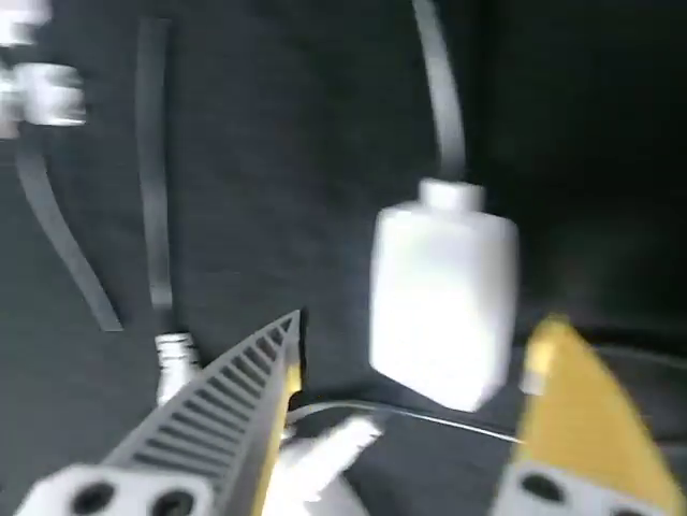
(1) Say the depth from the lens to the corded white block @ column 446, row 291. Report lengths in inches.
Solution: 4.8 inches.
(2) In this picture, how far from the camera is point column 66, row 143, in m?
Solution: 0.257 meters.
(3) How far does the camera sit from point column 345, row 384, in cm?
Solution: 19.1 centimeters.
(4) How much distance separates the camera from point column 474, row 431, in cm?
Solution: 16.2 centimeters.
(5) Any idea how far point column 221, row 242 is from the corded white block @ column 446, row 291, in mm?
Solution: 116 millimeters.
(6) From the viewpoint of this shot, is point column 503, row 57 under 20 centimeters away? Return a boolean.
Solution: True
